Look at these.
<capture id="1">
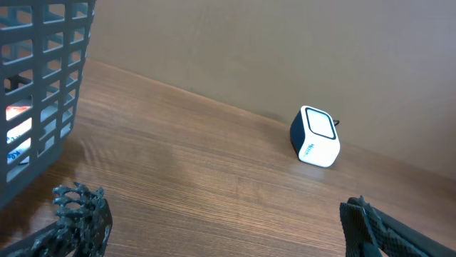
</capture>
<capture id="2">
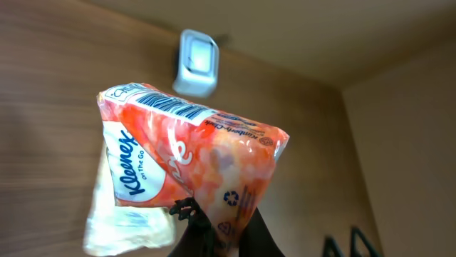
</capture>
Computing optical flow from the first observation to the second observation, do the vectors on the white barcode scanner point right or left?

left

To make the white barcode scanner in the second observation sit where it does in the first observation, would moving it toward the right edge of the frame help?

yes

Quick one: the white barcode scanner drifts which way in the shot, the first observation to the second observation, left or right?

left

